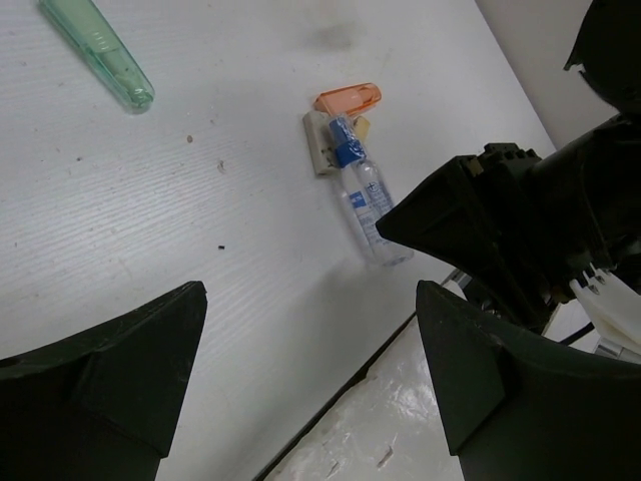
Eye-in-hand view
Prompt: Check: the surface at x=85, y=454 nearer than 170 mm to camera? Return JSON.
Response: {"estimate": true}

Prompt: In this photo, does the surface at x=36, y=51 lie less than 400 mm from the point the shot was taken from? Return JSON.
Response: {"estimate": true}

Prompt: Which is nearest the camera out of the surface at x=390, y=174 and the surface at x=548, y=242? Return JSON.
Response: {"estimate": "surface at x=548, y=242"}

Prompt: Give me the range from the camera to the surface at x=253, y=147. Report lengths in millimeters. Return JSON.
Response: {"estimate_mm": 300}

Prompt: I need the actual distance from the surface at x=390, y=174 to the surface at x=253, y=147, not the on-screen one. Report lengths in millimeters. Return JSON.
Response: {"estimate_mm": 144}

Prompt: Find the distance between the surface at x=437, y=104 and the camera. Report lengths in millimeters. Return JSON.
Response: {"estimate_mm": 466}

